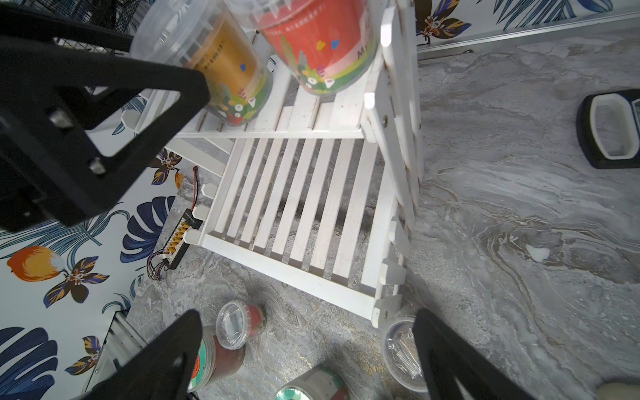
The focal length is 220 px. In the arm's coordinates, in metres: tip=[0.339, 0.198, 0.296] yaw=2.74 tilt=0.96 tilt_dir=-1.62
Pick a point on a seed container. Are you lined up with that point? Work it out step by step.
Seed container: at (222, 59)
Spot straight below the gripper: (376, 312)
Error right in the picture ~ -0.045 m
Error up in the picture ~ 0.136 m
Picture right, in the arm's axes = (cos(yaw), sin(yaw)) = (cos(2.74), sin(2.74)) = (-0.920, 0.391)
Picture up, in the arm's axes = (-sin(yaw), cos(yaw)) = (-0.391, -0.920)
Move = error right * picture right + error up * picture up = -0.045 * (-0.920, 0.391) + 0.136 * (-0.391, -0.920) = (-0.012, -0.143) m
Goal = tip + move = (0.339, 0.198) + (-0.012, -0.143) = (0.327, 0.055) m
Length of the move = sqrt((-0.012)**2 + (-0.143)**2) = 0.144 m
Lined up (within 0.02 m)? 0.144 >= 0.02, so no
